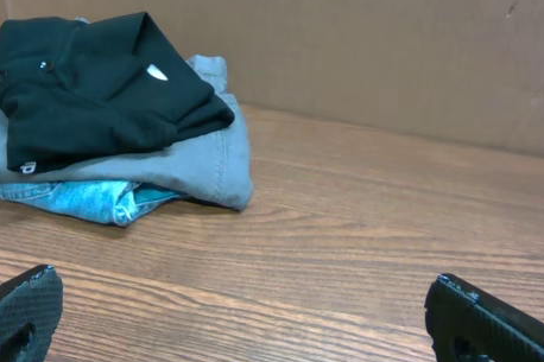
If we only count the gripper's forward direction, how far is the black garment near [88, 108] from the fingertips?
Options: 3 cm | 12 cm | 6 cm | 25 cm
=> 25 cm
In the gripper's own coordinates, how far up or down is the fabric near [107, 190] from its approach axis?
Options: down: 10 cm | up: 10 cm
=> down: 10 cm
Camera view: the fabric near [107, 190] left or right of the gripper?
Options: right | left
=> left
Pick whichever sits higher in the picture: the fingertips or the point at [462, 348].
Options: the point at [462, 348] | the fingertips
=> the fingertips
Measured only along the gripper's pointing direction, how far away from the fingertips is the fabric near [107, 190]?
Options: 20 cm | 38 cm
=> 20 cm
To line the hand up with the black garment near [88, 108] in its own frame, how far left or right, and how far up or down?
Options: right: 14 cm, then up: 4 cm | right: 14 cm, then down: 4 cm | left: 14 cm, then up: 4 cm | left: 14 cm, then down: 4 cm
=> left: 14 cm, then down: 4 cm
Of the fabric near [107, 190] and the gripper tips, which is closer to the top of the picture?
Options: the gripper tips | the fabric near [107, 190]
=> the fabric near [107, 190]
